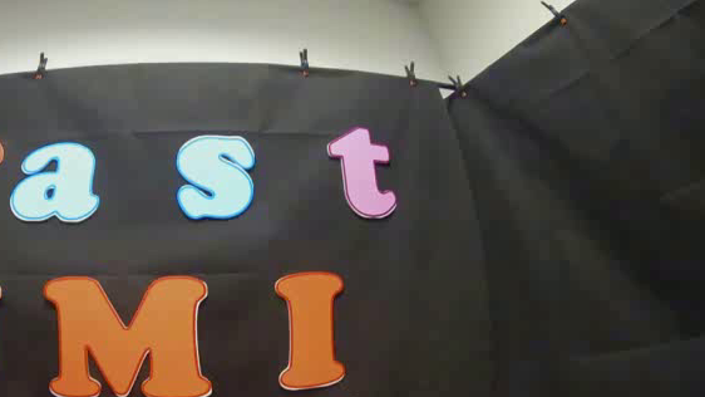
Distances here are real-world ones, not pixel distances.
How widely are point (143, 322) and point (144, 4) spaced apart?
1.81 metres

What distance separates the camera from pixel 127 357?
68.7 centimetres

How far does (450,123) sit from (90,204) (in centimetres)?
107.4

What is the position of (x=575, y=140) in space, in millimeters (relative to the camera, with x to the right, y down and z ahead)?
(561, -177, 901)

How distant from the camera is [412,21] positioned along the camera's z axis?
87.99 inches

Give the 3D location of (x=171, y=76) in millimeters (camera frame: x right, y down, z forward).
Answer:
(-502, -429, 1076)

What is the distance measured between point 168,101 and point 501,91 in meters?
0.95

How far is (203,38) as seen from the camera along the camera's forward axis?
1.67 m

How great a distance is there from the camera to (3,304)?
622 mm

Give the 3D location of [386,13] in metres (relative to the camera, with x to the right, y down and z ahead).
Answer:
(0.273, -1.237, 2.195)

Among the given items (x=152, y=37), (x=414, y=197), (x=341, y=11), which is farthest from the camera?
(x=341, y=11)

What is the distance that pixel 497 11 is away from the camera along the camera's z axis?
1.68m

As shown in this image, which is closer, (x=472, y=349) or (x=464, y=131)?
(x=472, y=349)

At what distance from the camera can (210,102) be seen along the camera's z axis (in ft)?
3.49

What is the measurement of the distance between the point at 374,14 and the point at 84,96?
172.5 cm

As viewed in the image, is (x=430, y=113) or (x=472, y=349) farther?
(x=430, y=113)

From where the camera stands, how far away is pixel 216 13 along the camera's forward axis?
177.4cm

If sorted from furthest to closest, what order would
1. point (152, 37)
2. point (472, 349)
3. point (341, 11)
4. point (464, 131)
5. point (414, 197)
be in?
point (341, 11) > point (152, 37) > point (464, 131) > point (414, 197) > point (472, 349)

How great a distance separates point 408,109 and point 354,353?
831mm

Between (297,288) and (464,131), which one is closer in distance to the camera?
(297,288)

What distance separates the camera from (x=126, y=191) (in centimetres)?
85.7

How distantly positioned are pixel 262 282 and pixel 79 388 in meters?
0.49

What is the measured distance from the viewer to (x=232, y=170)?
0.97 m
